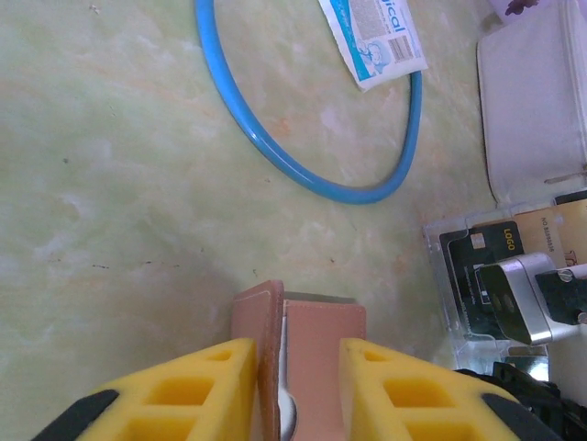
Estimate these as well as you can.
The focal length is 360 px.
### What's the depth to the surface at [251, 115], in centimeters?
That's 17.9 centimeters.

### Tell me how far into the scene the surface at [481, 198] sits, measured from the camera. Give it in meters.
0.355 meters, roughly.

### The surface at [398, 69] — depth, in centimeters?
The surface at [398, 69] sits about 27.8 centimeters away.

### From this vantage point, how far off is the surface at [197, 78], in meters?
The surface at [197, 78] sits about 0.171 meters away.

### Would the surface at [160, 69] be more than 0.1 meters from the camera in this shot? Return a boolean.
True

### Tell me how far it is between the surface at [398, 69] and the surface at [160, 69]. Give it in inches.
Just about 7.5 inches.

